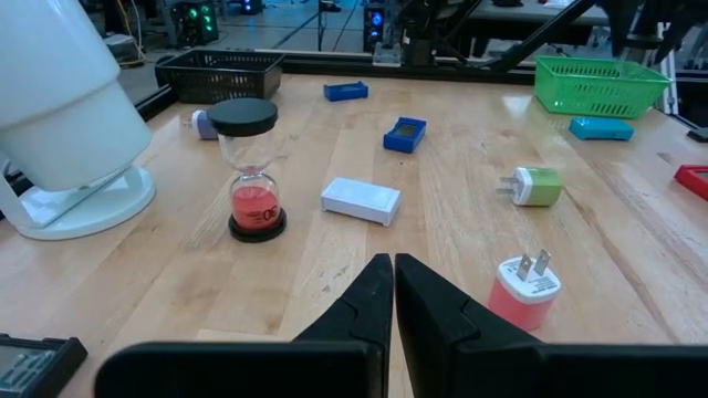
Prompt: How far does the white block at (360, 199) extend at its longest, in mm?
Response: around 63 millimetres

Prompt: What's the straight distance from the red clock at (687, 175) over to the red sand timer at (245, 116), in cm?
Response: About 41.7 centimetres, straight-line.

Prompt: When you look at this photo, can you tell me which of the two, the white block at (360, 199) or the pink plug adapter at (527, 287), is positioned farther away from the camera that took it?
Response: The farther one is the white block.

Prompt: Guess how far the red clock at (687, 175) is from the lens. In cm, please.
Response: Somewhere near 35.0 centimetres.

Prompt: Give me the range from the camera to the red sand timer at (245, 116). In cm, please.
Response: The depth is 22.8 centimetres.

